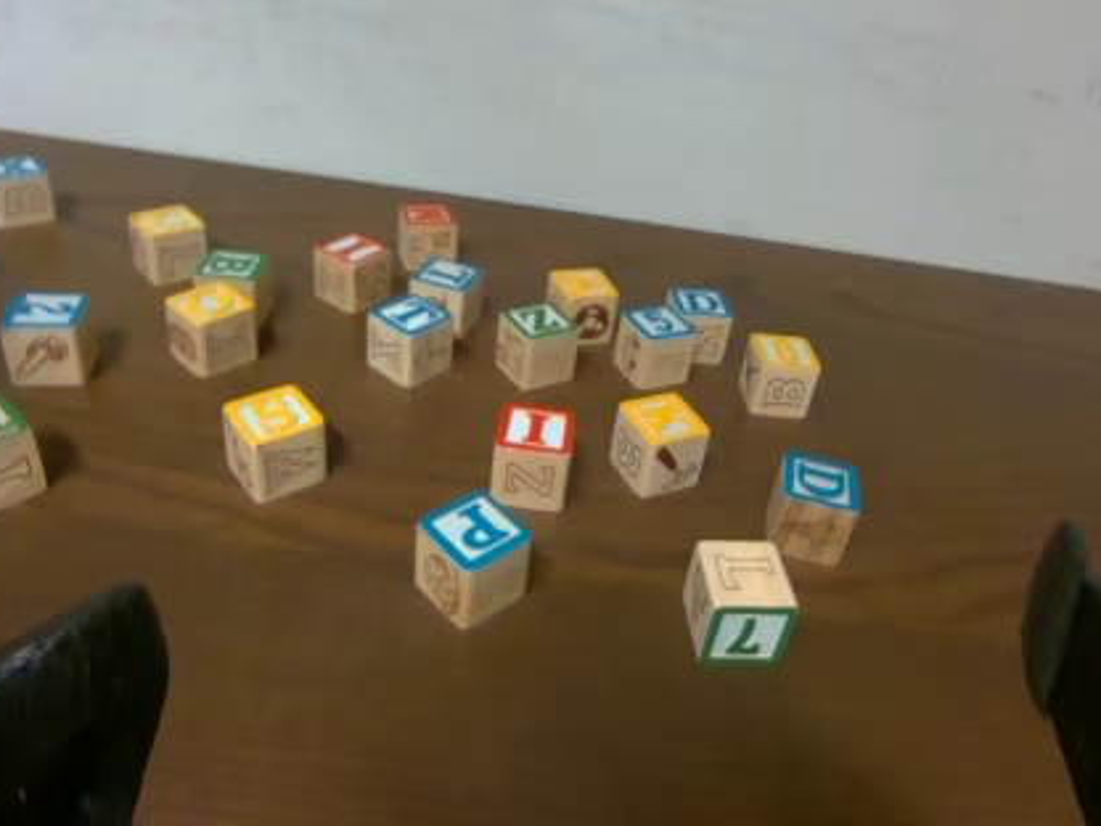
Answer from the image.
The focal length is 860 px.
After rotating the frame by 180°, which direction from the block seen at (472, 536), right or left, would you look to find the wooden cube seen at (742, 602)?
Left
If the block seen at (472, 536) should be pushed away from the wooden cube seen at (742, 602), do the fingers go on its right or left side in the camera image?
Right
